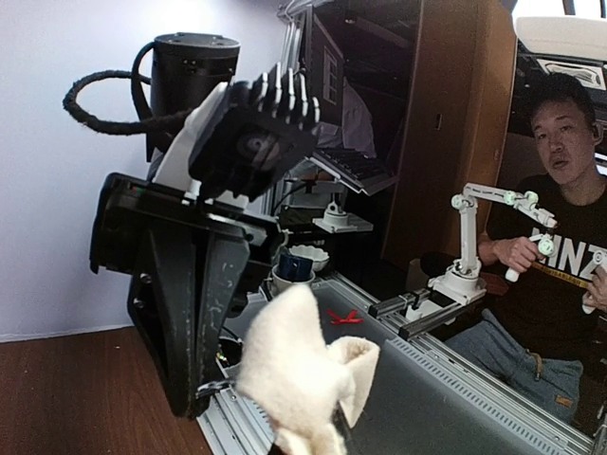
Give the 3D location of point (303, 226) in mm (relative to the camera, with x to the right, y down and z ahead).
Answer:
(-38, -53, 1402)

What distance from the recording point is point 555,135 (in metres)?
0.667

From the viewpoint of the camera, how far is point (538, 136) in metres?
0.735

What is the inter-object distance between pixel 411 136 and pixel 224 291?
299.4 centimetres

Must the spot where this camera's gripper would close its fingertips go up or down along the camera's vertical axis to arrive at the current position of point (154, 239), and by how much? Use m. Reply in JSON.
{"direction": "up", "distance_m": 0.052}

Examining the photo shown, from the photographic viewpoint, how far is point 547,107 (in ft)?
2.186

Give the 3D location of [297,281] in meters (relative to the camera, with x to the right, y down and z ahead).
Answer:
(-0.037, 0.110, 0.817)

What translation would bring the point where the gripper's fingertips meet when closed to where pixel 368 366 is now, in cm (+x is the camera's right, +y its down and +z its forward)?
(2.1, -0.4, 2.1)

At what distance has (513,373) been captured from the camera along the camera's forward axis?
0.710m

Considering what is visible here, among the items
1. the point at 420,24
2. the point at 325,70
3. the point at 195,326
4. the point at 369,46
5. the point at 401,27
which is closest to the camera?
the point at 195,326

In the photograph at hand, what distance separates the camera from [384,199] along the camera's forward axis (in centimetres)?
318.6

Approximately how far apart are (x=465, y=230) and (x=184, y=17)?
0.913 meters

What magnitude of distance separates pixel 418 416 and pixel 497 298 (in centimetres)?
58.8

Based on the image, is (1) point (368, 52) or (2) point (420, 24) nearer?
(2) point (420, 24)

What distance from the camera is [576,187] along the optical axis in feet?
2.220

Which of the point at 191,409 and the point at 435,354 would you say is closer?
the point at 191,409

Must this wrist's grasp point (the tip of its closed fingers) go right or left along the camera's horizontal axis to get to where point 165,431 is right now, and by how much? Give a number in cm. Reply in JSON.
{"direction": "left", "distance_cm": 3.7}

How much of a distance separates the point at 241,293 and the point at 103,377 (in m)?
0.491

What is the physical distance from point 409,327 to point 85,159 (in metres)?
0.813

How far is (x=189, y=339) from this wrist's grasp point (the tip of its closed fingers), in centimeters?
5.4

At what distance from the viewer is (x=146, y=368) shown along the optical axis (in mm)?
518

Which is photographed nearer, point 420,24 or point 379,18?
point 420,24

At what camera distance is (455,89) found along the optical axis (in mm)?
2309

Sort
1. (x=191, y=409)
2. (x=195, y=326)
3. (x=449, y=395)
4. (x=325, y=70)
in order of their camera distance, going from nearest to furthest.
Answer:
(x=191, y=409)
(x=195, y=326)
(x=449, y=395)
(x=325, y=70)

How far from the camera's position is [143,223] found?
0.132 meters

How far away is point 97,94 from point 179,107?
505mm

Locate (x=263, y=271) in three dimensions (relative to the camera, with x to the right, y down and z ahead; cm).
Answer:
(-2.9, 2.0, 19.2)
